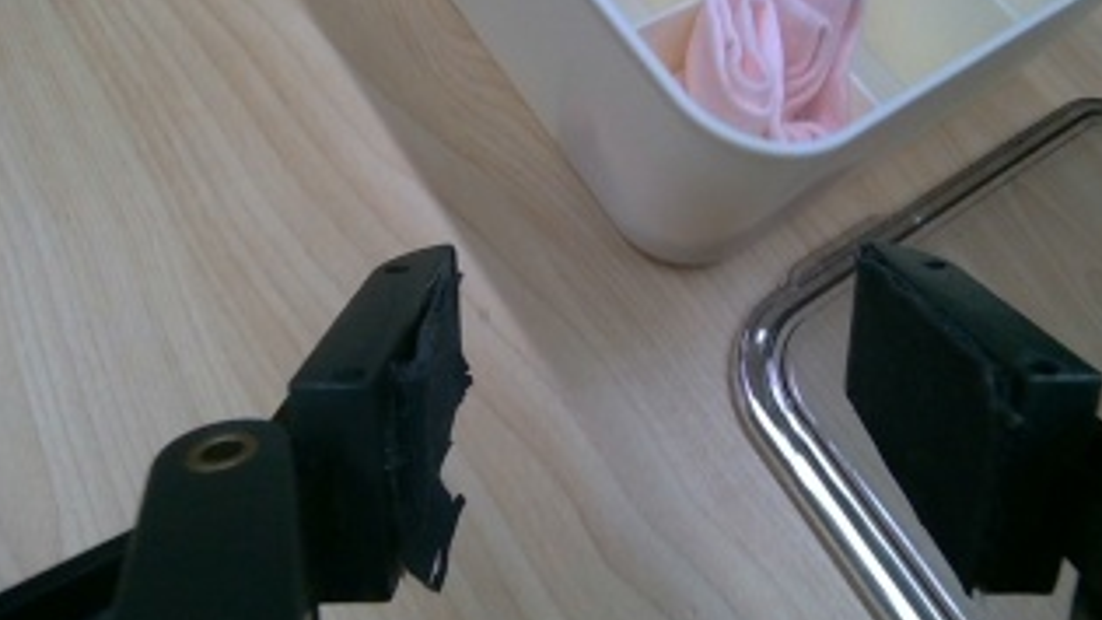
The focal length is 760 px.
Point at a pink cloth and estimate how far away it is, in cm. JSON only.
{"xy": [778, 26], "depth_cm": 19.7}
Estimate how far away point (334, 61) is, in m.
0.23
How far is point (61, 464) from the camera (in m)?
0.18
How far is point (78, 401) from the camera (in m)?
0.18
